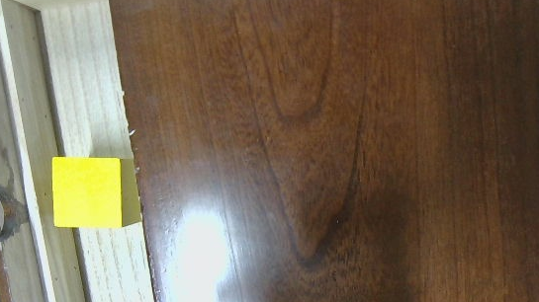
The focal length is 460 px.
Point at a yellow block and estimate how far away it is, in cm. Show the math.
Location: (94, 190)
Edge pixels: (96, 158), (96, 226)
Span in the image = 226 − 158 = 68 px
Physical span ≈ 4.9 cm
Depth = focal length × physical span ÷ span in the image = 460 × 4.9 ÷ 68 = 33.1 cm
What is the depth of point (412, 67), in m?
0.273
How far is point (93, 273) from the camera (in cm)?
38.4
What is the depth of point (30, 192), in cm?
33.1
